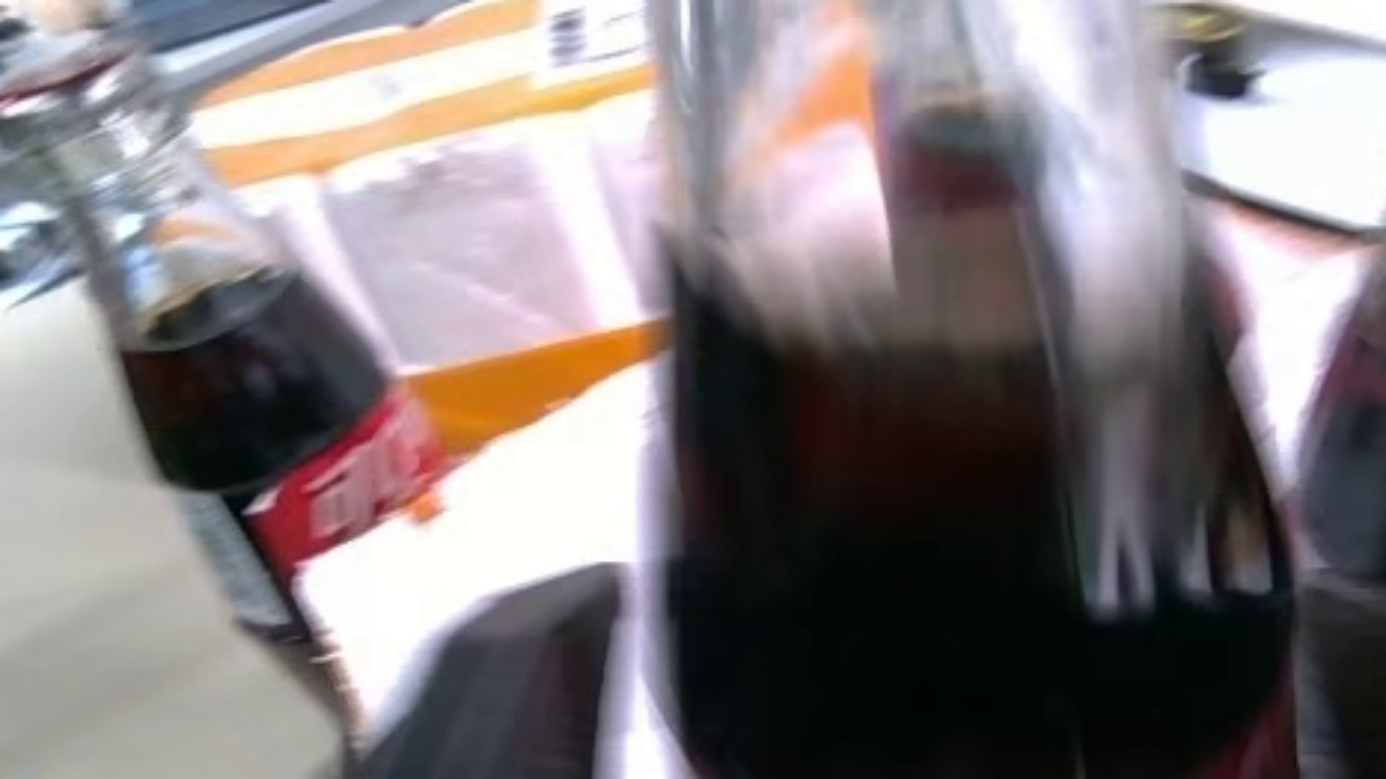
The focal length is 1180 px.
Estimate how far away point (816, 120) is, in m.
0.070
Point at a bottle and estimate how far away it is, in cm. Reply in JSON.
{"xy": [287, 438], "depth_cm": 23.9}
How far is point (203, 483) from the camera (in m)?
0.240
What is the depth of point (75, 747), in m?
0.332
